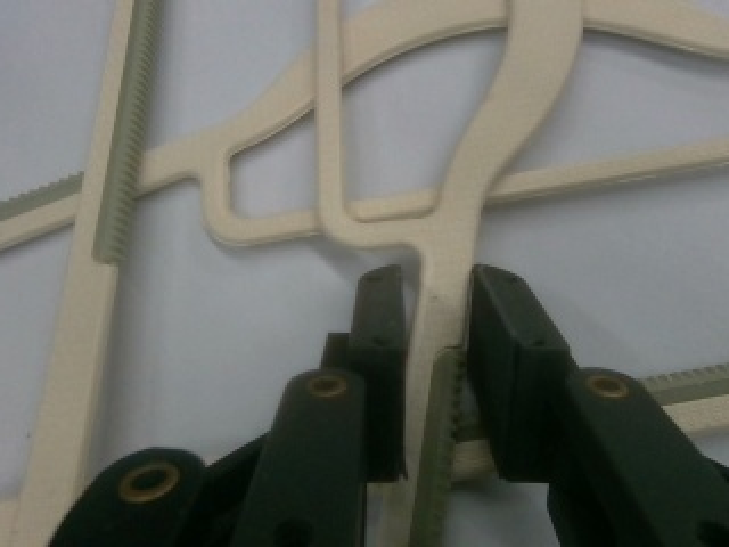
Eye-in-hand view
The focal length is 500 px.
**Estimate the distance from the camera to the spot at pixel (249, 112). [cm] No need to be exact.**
13 cm.

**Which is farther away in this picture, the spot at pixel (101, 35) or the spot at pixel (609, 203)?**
The spot at pixel (101, 35).

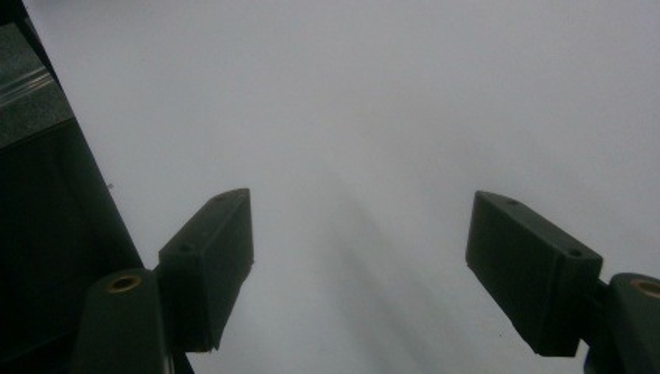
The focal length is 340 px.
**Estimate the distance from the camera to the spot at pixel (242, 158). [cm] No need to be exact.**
20 cm.

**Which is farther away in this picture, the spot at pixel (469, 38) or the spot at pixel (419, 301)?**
The spot at pixel (469, 38).

